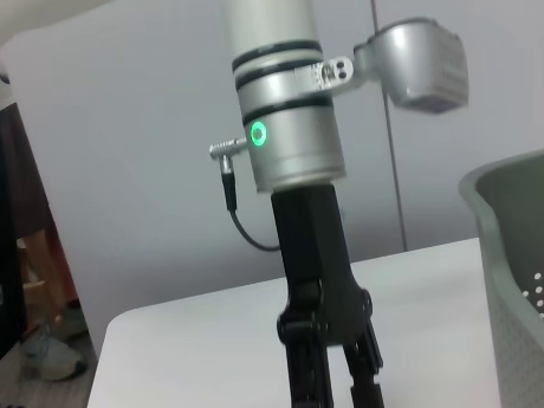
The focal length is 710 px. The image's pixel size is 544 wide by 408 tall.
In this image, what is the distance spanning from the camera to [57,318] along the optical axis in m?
2.33

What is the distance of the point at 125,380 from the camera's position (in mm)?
654

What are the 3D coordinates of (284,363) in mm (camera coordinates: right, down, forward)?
(11, 139, 629)

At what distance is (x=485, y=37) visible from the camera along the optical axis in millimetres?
744

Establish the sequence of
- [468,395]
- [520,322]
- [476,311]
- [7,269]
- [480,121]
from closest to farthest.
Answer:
1. [520,322]
2. [468,395]
3. [476,311]
4. [480,121]
5. [7,269]

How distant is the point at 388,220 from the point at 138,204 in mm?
284

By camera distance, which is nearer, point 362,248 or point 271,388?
point 271,388

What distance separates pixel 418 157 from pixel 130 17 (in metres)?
0.34

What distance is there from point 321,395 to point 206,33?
43.5 cm

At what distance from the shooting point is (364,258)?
0.84 metres

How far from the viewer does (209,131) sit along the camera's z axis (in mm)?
775

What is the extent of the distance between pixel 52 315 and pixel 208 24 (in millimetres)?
1816

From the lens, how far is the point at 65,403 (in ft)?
6.26

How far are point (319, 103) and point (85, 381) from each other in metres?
1.75

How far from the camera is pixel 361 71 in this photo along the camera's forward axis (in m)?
0.41

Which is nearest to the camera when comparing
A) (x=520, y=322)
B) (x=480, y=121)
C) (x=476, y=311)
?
(x=520, y=322)

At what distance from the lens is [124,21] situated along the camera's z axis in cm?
72.8

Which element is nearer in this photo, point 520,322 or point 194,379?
point 520,322

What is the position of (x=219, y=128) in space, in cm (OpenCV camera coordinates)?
(-5.7, -8.2, 77.4)

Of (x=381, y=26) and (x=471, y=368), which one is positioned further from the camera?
(x=381, y=26)

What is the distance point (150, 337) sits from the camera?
28.11 inches

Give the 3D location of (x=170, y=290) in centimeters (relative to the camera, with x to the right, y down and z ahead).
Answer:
(-12.0, 10.2, 84.8)

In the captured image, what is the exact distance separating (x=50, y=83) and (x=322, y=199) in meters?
0.43
